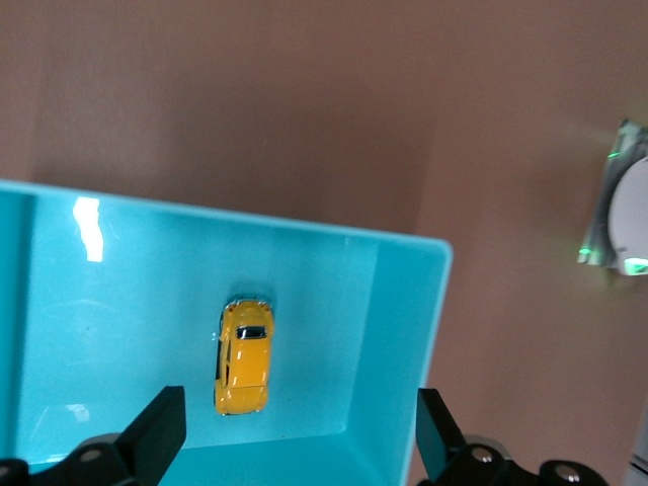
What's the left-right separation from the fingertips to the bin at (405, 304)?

Right 80 mm

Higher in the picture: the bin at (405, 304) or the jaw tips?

The bin at (405, 304)

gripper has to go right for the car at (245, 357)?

No

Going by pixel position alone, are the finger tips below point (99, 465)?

No

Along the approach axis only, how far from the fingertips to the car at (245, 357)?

160 mm

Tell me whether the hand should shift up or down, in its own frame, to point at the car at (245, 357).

Down

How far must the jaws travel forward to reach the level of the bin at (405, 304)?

188 mm

